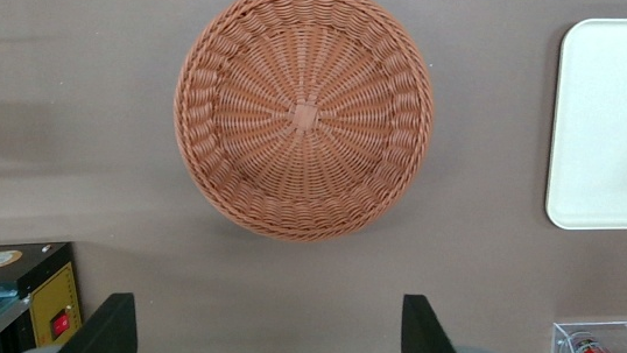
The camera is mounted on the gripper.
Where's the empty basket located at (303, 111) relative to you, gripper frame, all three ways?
11mm right, 42mm up, 397mm forward
